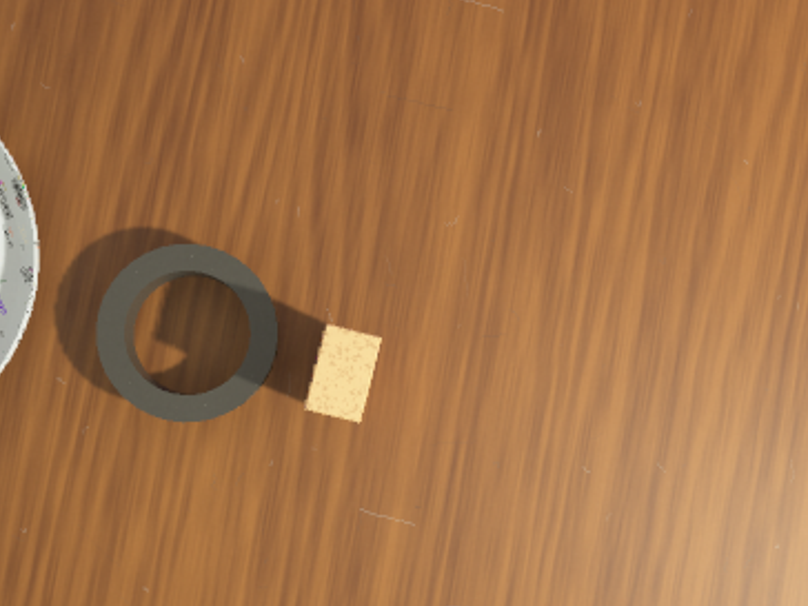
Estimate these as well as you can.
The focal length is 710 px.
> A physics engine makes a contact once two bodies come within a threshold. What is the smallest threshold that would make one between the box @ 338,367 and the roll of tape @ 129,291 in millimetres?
25 millimetres
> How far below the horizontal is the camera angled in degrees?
80°
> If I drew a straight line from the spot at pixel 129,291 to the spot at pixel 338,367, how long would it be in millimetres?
142 millimetres
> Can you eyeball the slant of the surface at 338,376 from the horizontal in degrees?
0°
